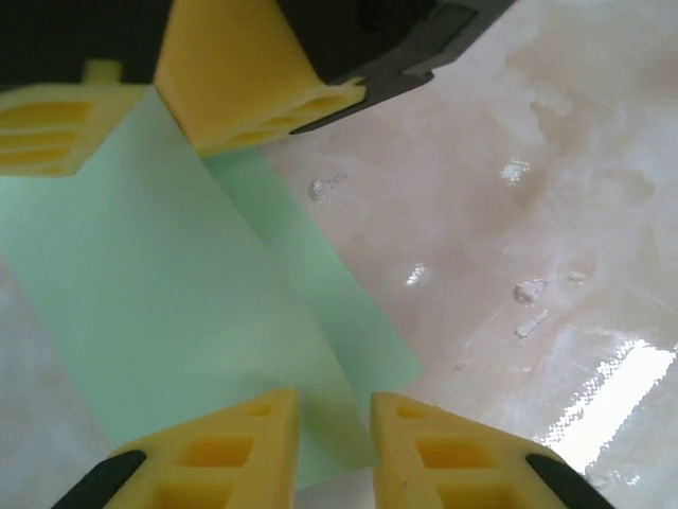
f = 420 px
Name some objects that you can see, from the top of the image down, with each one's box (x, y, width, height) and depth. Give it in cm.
green paper sheet: [0, 90, 375, 397], 13.9 cm
green paper sheet: [204, 150, 218, 258], 12.9 cm

